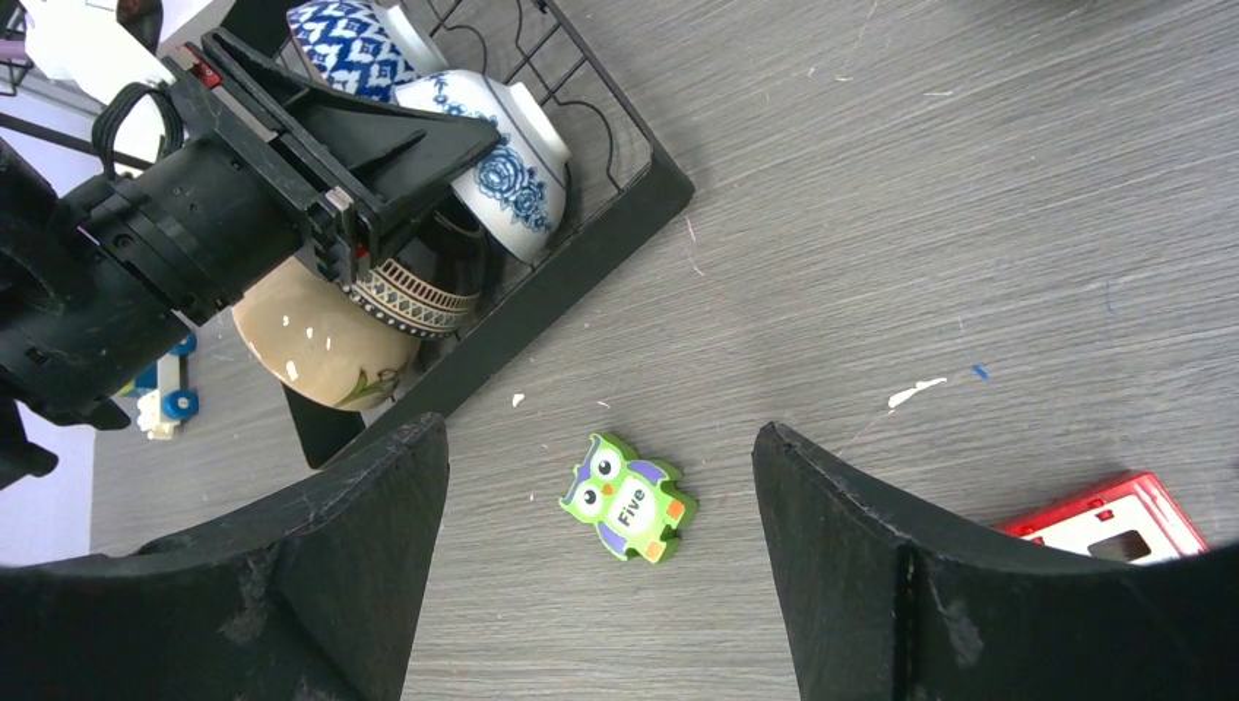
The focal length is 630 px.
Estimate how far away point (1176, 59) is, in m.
0.26
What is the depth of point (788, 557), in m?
0.12
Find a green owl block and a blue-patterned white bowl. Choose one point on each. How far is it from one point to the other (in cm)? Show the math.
Green owl block: at (626, 500), depth ≈ 34.1 cm
Blue-patterned white bowl: at (513, 189), depth ≈ 31.7 cm
Offset in the image plane ≈ 17.1 cm
Depth offset = 34.1 - 31.7 = 2.4 cm
Total distance = √(offset in the image plane² + depth offset²) = √(17.1² + 2.4²) = 17.3 cm
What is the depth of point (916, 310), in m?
0.30
